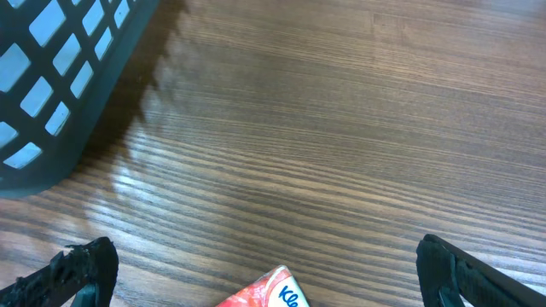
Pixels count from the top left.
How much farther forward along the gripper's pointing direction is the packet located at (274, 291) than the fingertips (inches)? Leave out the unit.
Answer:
1.5
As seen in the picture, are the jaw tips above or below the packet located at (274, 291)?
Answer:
above
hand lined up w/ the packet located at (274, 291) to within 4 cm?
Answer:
no
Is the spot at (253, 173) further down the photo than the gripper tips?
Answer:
no
